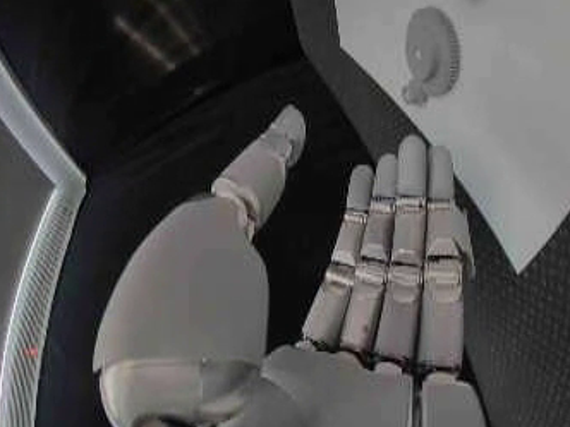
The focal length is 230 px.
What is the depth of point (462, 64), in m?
0.134
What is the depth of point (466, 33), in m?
0.118
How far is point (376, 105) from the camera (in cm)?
33.7
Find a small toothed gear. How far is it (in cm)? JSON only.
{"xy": [431, 43], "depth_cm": 14.5}
